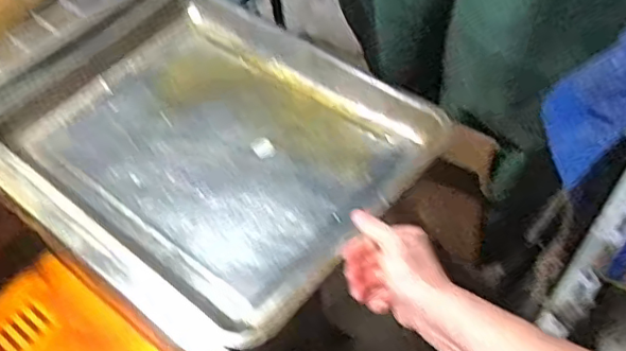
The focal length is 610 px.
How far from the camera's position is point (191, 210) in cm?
64.6

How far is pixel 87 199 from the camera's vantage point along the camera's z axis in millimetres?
662

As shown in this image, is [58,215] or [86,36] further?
[86,36]

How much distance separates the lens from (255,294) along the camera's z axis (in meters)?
0.585

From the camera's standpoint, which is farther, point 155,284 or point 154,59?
point 154,59

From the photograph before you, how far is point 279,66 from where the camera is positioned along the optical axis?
0.758 meters

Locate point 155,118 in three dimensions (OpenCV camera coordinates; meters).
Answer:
(-0.184, -0.066, 0.728)

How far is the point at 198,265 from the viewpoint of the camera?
0.605 metres

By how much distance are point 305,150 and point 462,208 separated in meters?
0.829

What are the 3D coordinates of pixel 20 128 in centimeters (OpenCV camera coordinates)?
(-34.2, -5.3, 73.1)

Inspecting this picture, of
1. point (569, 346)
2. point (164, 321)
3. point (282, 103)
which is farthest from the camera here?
point (282, 103)

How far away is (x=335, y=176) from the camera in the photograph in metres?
0.659

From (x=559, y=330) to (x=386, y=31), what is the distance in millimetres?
607

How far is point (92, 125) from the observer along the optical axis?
731mm

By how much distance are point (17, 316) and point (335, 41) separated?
148.6 centimetres

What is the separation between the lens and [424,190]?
4.788 ft

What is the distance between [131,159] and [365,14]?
62.9cm

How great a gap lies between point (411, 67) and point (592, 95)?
577 mm

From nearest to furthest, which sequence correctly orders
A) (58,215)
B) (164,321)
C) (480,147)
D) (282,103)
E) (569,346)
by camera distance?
(569,346) < (164,321) < (58,215) < (282,103) < (480,147)

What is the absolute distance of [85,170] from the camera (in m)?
0.687

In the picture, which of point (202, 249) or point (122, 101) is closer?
point (202, 249)

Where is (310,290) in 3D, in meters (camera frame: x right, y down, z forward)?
(-0.002, 0.103, 0.543)

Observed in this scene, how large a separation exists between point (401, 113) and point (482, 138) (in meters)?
0.485
